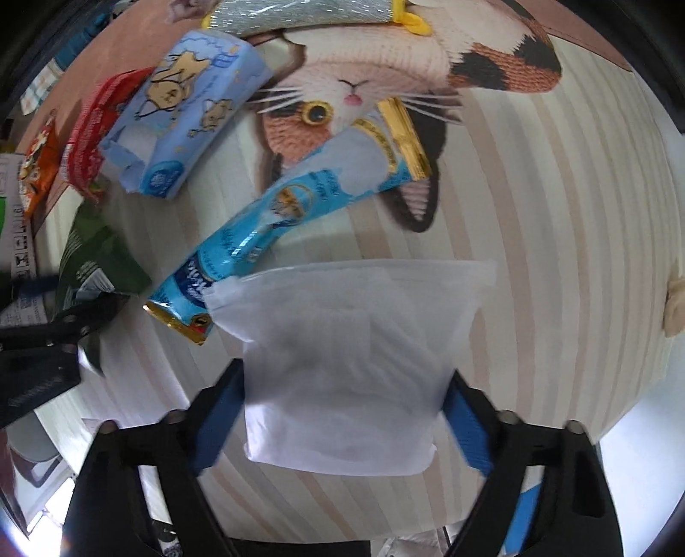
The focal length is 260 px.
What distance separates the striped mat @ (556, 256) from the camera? roughly 9.0 cm
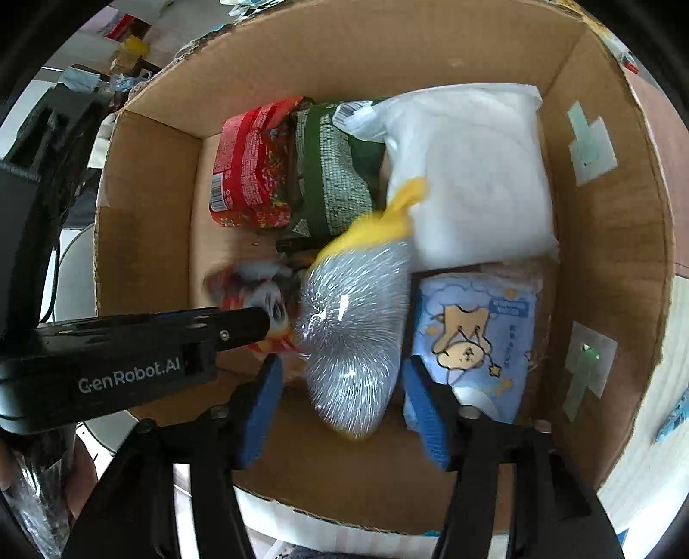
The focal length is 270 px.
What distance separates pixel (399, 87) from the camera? roughly 14.3 cm
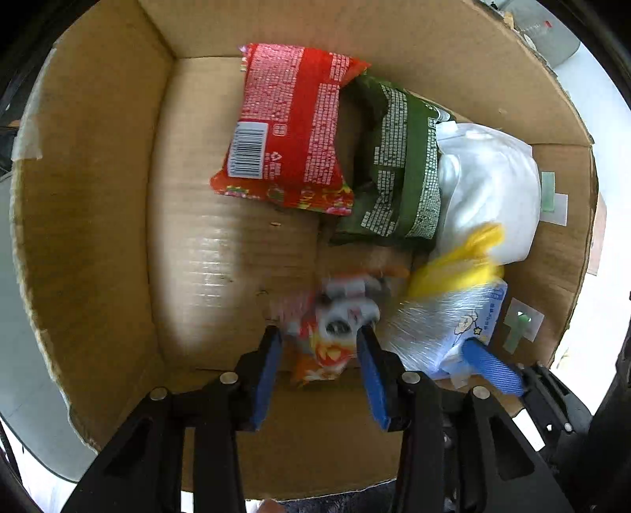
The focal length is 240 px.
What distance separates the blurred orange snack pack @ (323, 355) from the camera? roughly 14.7 cm
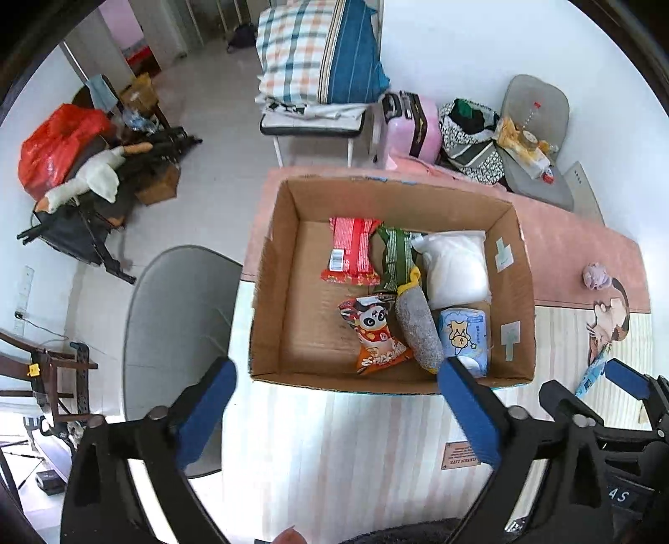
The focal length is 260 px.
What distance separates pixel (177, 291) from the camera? roughly 31.8 cm
